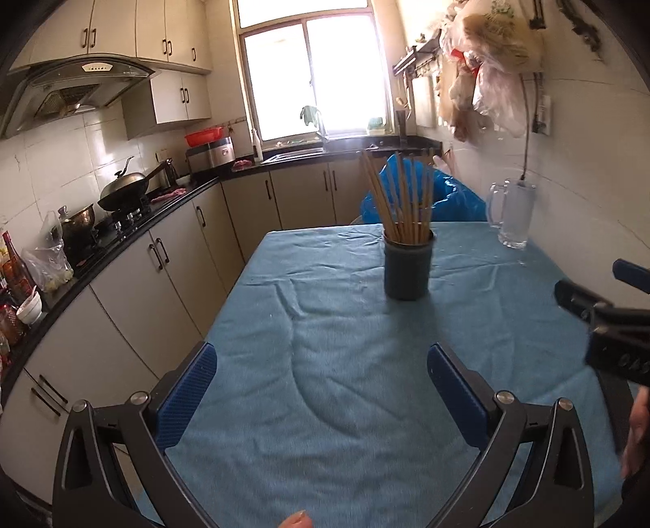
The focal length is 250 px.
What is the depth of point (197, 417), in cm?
23.7
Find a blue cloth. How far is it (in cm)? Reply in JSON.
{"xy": [321, 413], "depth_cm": 24.2}
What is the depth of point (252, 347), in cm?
33.3
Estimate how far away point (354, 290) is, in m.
0.415
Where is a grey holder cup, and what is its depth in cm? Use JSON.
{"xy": [407, 265], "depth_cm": 34.0}
